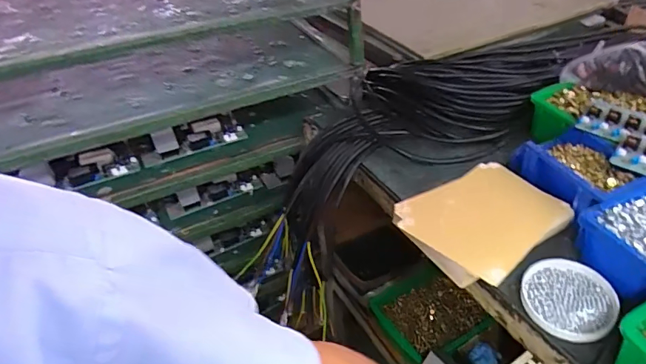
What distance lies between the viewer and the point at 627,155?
516 mm

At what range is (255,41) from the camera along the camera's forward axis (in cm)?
94.2

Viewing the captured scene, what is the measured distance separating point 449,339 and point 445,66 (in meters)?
0.525

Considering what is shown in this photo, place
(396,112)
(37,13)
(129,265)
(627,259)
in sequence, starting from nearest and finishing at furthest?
(129,265), (627,259), (396,112), (37,13)

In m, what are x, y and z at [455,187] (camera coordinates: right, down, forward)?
(0.176, 0.007, 0.566)

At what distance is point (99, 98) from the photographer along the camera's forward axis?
0.805m

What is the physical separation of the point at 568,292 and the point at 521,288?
54 mm

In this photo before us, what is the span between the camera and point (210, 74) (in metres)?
0.852

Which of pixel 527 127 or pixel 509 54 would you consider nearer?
pixel 527 127

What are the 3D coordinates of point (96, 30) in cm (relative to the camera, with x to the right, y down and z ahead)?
(-32.4, -22.1, 70.7)

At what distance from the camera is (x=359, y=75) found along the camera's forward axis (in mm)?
826

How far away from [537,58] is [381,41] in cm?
32.6

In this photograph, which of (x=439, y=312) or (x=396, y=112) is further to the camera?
(x=439, y=312)

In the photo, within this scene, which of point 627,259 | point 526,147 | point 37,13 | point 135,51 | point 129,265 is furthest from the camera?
point 37,13

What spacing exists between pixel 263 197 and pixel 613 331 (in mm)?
675

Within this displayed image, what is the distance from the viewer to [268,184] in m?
0.962

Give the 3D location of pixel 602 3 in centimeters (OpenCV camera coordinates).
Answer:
(72.4, -46.3, 106.2)

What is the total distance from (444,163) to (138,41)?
0.474m

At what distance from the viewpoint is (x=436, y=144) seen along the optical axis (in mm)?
692

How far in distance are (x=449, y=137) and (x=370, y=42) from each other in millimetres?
374

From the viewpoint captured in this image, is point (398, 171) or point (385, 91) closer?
point (398, 171)

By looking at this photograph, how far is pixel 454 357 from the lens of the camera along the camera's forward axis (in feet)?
2.661

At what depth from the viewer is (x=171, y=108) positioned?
0.725 meters
